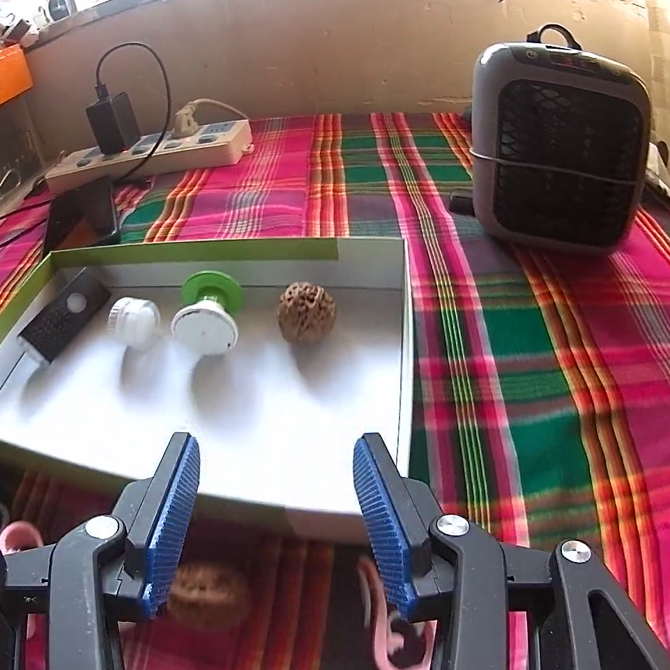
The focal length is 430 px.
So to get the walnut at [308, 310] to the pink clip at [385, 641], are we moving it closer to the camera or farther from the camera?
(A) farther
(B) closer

(B) closer

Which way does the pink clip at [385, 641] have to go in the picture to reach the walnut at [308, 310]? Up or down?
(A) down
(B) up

(B) up

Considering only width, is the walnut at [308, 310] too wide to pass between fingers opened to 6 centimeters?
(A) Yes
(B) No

(B) No

